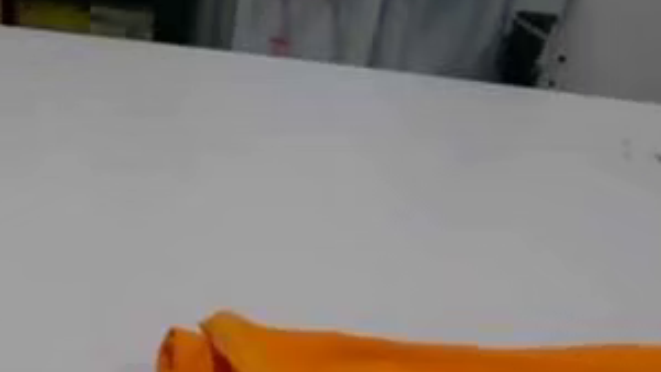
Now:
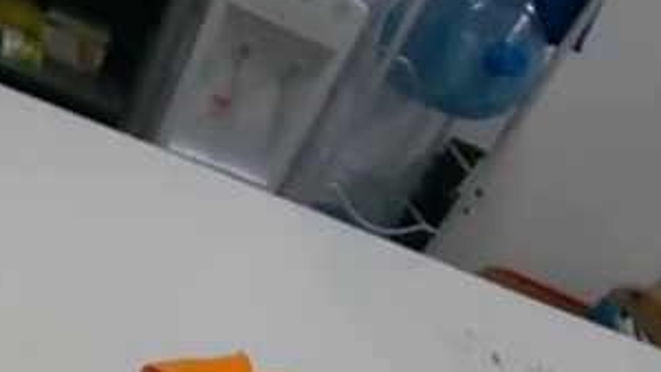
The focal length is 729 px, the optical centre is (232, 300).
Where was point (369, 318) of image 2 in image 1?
[520, 147]
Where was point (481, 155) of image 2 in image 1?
[553, 19]
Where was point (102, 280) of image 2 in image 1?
[261, 161]
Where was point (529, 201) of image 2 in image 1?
[616, 55]
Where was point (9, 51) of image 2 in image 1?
hidden
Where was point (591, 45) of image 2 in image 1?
out of view
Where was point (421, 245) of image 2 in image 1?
hidden
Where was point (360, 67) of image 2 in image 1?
out of view
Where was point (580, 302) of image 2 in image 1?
out of view
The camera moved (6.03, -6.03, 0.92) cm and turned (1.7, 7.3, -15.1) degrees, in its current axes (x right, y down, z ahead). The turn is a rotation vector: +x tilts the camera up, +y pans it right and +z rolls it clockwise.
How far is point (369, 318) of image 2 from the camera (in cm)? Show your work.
In image 1: (520, 147)
Lens distortion: small
With the camera's turn undone = (520, 147) rotated by (-1.7, -7.3, 15.1) degrees = (442, 240)
Parallax in y = 240 - 318 = -78 px
Pixels from centre = 240 - 300 = -60 px
Depth = (focal length * move down - pixels from centre * move ahead) / parallax = (729 * (-6.03) - (-60) * 0.92) / (-78) = (-4395.87 - (-55.2)) / (-78) = -4340.67 / (-78) = 55.6 cm
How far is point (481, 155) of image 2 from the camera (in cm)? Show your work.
In image 1: (553, 19)
Lens distortion: small
With the camera's turn undone = (553, 19) rotated by (-1.7, -7.3, 15.1) degrees = (501, 132)
Parallax in y = 132 - 155 = -23 px
Pixels from centre = 132 - 300 = -168 px
Depth = (focal length * move down - pixels from centre * move ahead) / parallax = (729 * (-6.03) - (-168) * 0.92) / (-23) = (-4395.87 - (-154.56)) / (-23) = -4241.31 / (-23) = 184.4 cm
